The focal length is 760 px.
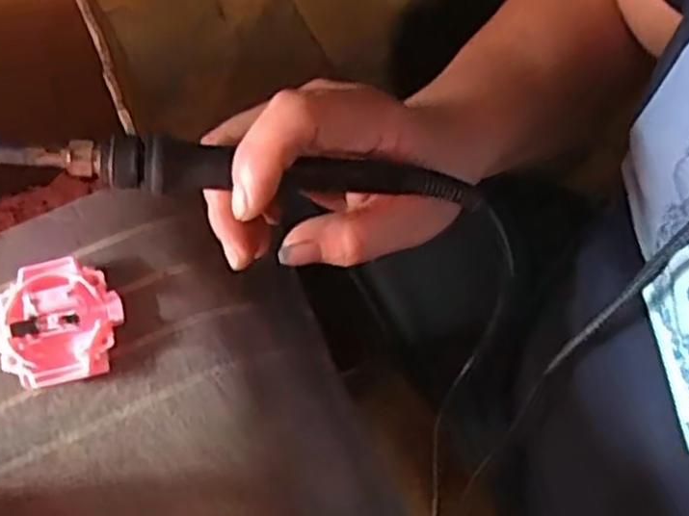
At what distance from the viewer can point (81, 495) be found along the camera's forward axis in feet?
0.98

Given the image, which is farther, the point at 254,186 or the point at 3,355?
the point at 3,355

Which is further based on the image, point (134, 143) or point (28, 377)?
point (28, 377)

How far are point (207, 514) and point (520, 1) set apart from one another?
1.048ft

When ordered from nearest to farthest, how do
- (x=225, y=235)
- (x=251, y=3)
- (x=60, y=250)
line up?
1. (x=225, y=235)
2. (x=60, y=250)
3. (x=251, y=3)

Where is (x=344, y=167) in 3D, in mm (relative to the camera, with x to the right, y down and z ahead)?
(0, -35, 294)

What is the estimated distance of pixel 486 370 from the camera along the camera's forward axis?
0.58 meters

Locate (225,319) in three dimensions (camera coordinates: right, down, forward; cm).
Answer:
(-5.2, 2.7, 33.2)

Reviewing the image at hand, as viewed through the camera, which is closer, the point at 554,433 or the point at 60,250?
the point at 60,250

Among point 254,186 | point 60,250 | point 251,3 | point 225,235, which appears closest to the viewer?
point 254,186

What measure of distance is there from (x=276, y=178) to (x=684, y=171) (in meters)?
0.17

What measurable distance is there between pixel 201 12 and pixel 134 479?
104.1 cm

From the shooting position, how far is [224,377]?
0.32 meters

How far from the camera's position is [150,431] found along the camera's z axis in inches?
12.06

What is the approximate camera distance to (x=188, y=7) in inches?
46.97

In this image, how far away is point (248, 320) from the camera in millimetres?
340

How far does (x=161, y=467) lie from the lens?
30.1 centimetres

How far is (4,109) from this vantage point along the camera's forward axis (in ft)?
2.78

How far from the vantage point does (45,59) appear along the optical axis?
0.81 meters

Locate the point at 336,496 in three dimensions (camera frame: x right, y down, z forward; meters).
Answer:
(-0.003, 0.099, 0.315)

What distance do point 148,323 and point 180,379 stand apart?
0.03 meters

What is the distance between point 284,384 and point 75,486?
0.10m

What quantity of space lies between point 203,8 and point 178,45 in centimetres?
9.1
